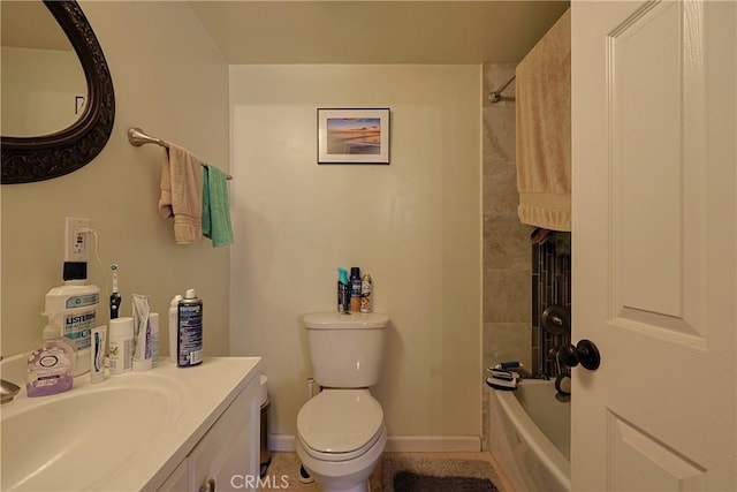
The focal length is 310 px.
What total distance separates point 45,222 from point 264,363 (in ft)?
4.02

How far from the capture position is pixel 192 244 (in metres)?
1.33

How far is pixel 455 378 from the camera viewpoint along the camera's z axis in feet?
5.55

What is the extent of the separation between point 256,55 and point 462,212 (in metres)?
1.38

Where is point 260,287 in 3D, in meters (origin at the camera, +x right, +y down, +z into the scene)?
(-0.59, 0.23, 1.70)

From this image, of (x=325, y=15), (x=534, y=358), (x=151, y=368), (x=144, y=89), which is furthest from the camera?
(x=534, y=358)

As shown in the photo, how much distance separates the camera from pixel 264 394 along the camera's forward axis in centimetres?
155

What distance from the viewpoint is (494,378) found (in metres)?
1.59

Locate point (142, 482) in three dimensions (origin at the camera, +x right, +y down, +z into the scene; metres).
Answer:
(-0.29, 0.30, 0.39)

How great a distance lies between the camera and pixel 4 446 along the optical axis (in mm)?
511

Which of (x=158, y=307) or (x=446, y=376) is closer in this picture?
(x=158, y=307)

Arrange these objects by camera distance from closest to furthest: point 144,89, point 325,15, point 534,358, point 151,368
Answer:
point 151,368 → point 144,89 → point 325,15 → point 534,358

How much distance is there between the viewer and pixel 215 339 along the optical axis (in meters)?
1.52

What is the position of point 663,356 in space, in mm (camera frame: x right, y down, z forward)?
(506, 189, 528)

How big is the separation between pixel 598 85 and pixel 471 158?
1.04m

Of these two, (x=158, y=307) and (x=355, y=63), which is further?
(x=355, y=63)

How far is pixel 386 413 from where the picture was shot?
1.68m

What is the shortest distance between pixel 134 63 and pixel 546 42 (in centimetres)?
148

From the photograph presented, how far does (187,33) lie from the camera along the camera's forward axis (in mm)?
1280

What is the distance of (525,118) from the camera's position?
137 cm

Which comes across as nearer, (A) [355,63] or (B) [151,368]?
(B) [151,368]

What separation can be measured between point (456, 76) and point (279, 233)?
1.30 meters

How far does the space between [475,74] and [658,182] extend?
1.43m
